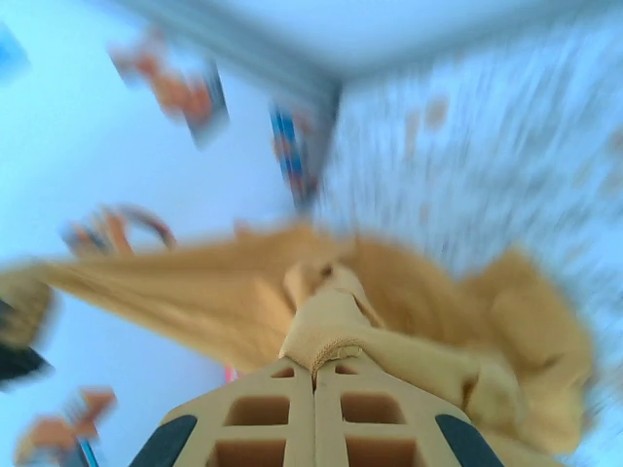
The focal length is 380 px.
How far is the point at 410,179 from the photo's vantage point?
0.517 m

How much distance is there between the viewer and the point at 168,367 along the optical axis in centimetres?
64.6

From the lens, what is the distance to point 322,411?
65 millimetres

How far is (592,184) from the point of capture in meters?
0.338

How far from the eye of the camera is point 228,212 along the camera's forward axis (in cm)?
67.9

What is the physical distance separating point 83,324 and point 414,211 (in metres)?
0.506

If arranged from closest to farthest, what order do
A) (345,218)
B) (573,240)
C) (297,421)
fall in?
(297,421), (573,240), (345,218)

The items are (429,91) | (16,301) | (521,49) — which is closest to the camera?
(16,301)

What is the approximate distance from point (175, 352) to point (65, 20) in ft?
1.707

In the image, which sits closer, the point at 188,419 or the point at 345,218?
the point at 188,419

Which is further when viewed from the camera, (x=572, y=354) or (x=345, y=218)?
(x=345, y=218)

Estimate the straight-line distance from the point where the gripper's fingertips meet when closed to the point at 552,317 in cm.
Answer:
31.3

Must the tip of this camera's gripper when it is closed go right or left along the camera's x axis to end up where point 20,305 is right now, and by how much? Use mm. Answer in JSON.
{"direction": "left", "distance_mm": 221}

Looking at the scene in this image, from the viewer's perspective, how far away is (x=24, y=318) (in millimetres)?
292

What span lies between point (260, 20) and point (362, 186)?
0.332m

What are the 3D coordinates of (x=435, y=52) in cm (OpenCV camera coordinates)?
(17.9, -26.3, 55.5)

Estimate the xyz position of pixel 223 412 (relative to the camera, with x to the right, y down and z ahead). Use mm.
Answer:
(-15, 31, 65)

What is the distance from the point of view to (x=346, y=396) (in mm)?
72

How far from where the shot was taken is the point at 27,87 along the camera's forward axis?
1.645 feet

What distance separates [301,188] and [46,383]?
520 mm

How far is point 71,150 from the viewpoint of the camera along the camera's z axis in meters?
0.536

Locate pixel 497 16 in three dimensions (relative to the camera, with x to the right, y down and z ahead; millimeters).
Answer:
(227, -265, 464)

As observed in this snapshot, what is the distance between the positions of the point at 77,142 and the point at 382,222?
44.6 cm

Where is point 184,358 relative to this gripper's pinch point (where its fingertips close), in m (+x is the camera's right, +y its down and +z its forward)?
(-0.222, 0.183, 0.566)

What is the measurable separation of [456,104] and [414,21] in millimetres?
139

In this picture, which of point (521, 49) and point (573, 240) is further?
point (521, 49)

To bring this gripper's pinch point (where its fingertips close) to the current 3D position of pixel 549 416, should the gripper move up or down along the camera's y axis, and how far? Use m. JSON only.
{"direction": "down", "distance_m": 0.110}
